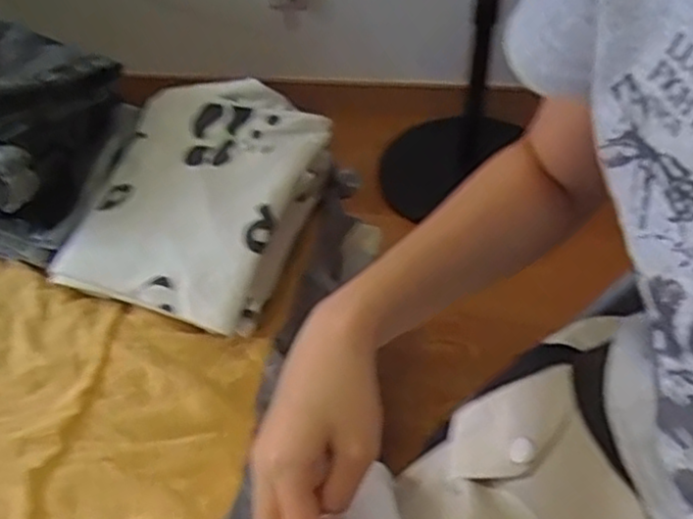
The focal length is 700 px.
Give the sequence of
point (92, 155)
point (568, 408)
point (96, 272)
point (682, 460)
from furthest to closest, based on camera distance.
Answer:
1. point (92, 155)
2. point (96, 272)
3. point (568, 408)
4. point (682, 460)

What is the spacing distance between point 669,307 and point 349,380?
143mm

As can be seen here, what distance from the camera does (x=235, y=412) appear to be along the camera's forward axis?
0.606 metres

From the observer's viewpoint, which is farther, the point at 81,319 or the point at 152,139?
the point at 152,139

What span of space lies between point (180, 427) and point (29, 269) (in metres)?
0.250

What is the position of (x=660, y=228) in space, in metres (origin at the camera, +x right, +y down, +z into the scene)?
(0.118, -0.011, 0.295)

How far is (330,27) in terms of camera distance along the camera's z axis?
166.2cm

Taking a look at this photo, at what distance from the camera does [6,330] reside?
2.128ft

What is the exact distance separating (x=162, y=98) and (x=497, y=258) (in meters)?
0.443

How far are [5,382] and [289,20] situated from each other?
112.4 centimetres

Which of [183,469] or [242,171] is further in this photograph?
[242,171]

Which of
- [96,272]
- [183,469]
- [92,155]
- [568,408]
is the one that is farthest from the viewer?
[92,155]

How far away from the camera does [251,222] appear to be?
63.8cm

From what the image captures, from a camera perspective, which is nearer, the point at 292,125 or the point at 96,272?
the point at 96,272

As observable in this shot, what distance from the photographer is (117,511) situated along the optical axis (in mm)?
521

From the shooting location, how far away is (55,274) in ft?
2.137

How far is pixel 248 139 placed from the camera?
27.14 inches

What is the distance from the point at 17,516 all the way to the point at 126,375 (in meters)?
0.147

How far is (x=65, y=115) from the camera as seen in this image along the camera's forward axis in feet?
2.180

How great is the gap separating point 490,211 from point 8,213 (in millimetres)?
440

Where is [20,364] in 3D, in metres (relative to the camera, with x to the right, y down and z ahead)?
(-0.300, 0.096, 0.604)

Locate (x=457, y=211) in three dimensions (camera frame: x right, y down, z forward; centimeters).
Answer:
(6.7, -3.0, 46.2)

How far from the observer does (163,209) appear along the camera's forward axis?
25.85 inches
